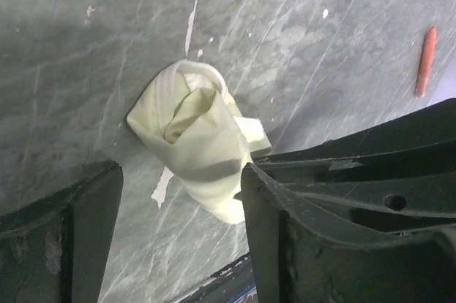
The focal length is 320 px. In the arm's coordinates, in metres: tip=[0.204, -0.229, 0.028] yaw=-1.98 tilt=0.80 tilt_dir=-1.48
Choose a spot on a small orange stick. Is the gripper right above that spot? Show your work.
Small orange stick: at (430, 36)
Where the gripper would land: (178, 166)
Error right in the picture: about 0.393 m
Error up in the picture: about -0.003 m
Picture right, in the arm's axes = (cos(yaw), sin(yaw)) = (cos(-1.98), sin(-1.98)) = (-0.398, -0.917)
Picture up, in the arm's axes = (-sin(yaw), cos(yaw)) = (0.917, -0.398)
Move = error right * picture right + error up * picture up = 0.393 * (-0.398, -0.917) + (-0.003) * (0.917, -0.398) = (-0.159, -0.359) m
Target = tip + move = (0.204, -0.229) + (-0.159, -0.359) = (0.045, -0.588) m
Distance to move = sqrt((-0.159)^2 + (-0.359)^2) = 0.393 m
Lined up (within 0.02 m)? 0.393 >= 0.02, so no
